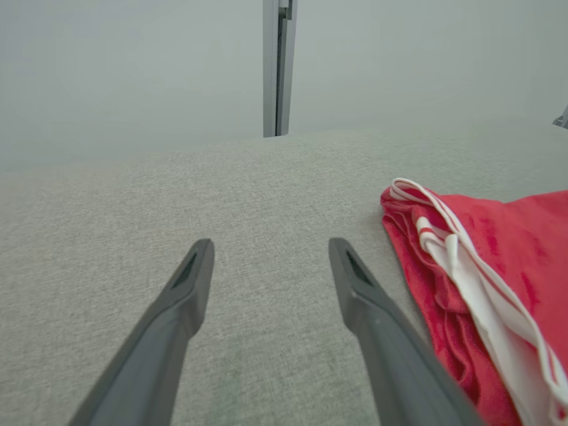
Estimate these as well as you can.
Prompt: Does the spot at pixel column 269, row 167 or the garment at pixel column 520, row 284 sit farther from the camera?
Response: That's the spot at pixel column 269, row 167.

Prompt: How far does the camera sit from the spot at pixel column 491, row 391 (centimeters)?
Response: Estimated at 12.3 cm.

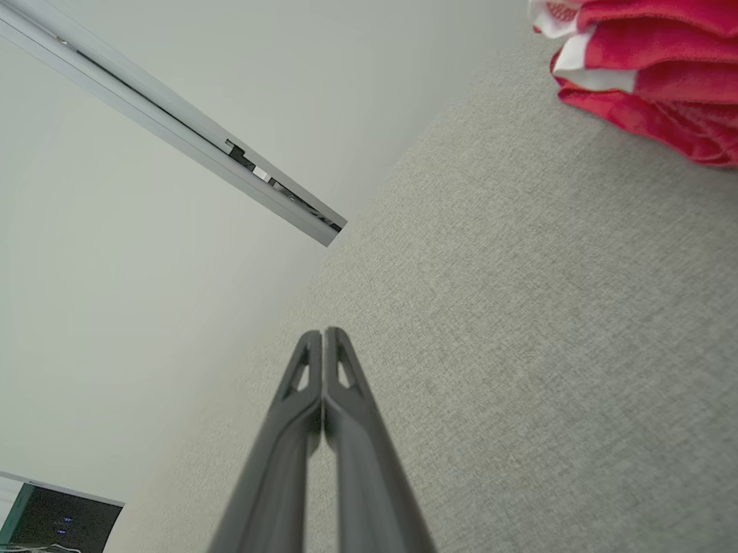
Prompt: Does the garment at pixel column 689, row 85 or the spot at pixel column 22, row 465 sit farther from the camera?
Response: That's the spot at pixel column 22, row 465.

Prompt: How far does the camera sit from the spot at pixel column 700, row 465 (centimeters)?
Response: Estimated at 11.3 cm.

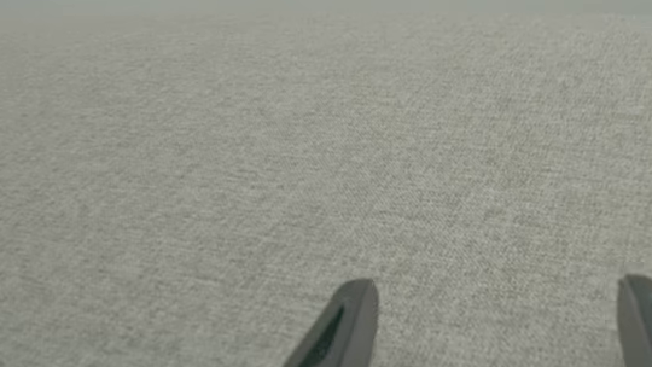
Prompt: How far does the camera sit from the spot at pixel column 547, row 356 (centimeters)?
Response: Estimated at 10.3 cm.

